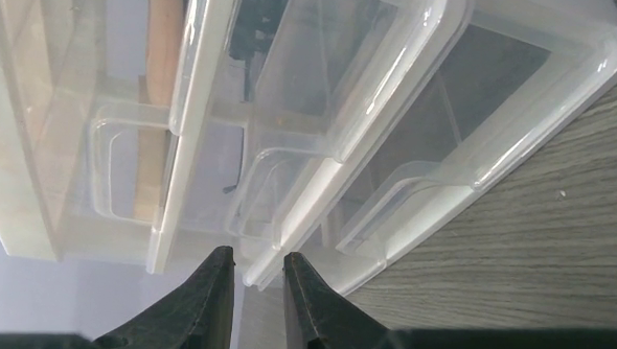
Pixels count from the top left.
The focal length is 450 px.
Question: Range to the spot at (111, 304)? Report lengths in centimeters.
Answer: 64.5 centimeters.

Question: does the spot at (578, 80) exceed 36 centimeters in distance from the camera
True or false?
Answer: False.

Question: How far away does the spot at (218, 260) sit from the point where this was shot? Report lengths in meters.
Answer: 0.129 meters.

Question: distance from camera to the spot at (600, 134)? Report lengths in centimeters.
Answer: 16.7 centimeters.

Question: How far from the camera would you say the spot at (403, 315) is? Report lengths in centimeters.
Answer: 25.7 centimeters.

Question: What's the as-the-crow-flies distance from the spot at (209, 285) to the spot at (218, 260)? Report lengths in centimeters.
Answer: 2.5 centimeters.

